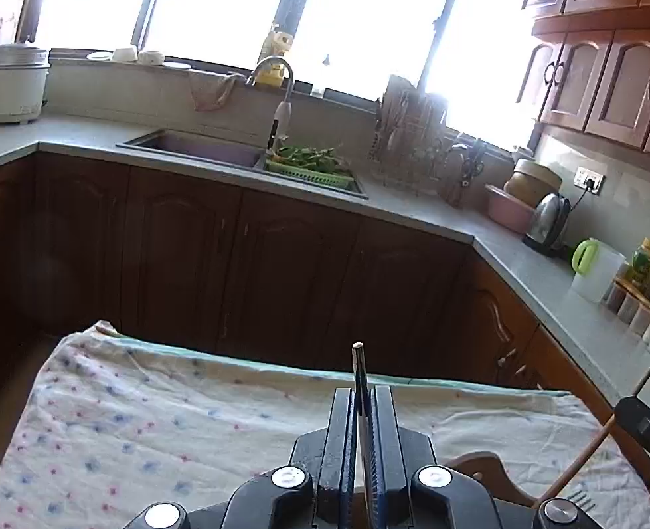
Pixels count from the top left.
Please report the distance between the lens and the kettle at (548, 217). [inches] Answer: 50.3 in.
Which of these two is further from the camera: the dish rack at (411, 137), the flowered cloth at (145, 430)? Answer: The dish rack.
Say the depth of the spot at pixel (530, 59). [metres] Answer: 1.480 m.
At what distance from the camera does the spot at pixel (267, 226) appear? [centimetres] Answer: 118.0 cm.
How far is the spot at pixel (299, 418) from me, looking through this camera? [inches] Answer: 16.7 in.
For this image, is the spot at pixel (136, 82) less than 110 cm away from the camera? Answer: No.
